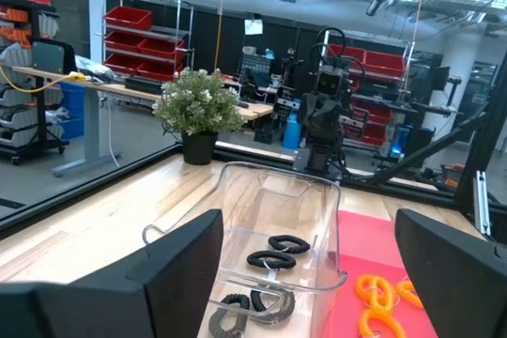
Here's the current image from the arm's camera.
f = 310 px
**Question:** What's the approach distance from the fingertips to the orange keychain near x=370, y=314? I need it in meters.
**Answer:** 0.173 meters

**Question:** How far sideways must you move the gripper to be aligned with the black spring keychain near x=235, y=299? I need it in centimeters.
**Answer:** left by 6.6 centimeters

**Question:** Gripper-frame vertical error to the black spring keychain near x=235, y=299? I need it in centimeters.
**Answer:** down by 19.4 centimeters

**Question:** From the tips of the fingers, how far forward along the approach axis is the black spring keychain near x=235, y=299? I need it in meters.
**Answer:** 0.174 meters

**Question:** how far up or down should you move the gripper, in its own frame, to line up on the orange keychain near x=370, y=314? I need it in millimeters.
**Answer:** down by 216 millimeters

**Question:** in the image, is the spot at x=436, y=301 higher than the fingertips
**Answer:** no

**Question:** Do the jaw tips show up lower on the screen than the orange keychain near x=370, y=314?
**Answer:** no

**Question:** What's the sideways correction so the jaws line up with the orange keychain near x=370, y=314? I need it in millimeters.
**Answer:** right by 88 millimeters

